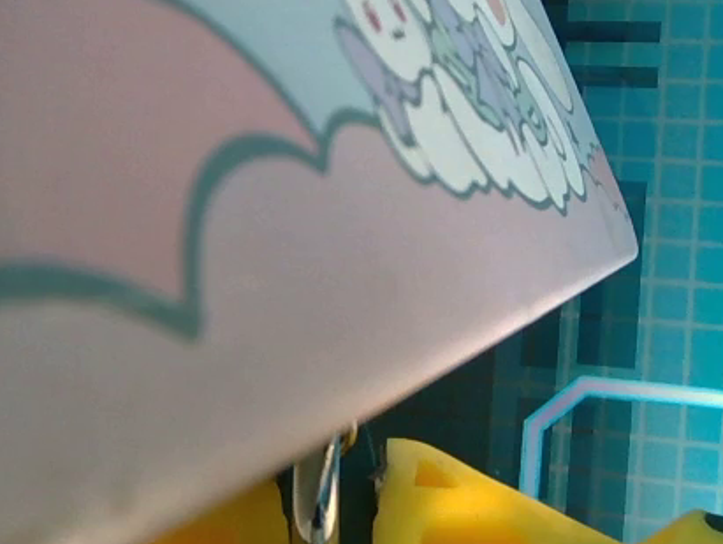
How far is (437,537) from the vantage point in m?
0.072

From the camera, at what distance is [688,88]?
642mm

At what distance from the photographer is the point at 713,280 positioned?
640 mm

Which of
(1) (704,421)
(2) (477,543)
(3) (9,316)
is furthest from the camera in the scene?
(1) (704,421)

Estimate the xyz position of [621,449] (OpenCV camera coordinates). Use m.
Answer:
(0.240, 0.163, 0.655)

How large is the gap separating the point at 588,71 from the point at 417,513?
0.658 m

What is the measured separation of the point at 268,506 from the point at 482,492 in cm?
2.3

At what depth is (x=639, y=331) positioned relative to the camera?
2.138 feet

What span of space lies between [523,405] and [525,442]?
0.114 feet

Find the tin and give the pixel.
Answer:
(113, 74)

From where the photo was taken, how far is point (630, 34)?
2.129 ft

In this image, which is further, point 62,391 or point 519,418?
point 519,418

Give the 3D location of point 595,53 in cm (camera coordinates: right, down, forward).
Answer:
(22.4, -20.9, 65.5)

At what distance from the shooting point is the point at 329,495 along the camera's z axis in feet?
0.229

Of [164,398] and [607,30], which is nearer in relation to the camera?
[164,398]

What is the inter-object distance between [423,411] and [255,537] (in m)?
0.628

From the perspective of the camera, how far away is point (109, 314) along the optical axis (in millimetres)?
42

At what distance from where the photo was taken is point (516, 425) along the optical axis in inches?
26.42
